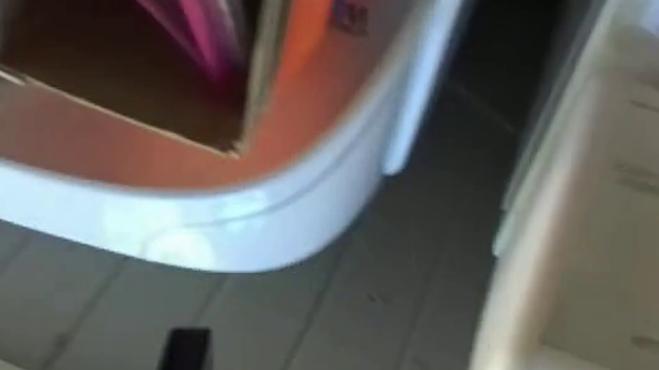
Can you tell if the surface at (513, 283) is closer to the camera than the surface at (441, 180)? -> Yes
What is the depth value of the surface at (632, 68), in mm? Number only. -> 475
Is the camera more than 1000mm away from the surface at (63, 104)? -> No
the surface at (503, 144) vs the surface at (291, 91), which is further away -> surface at (503, 144)
Estimate depth: the surface at (49, 209). Use mm. Number only. -> 446
How far off is the surface at (632, 68) from the surface at (63, 104), in mm? Number only. -> 286
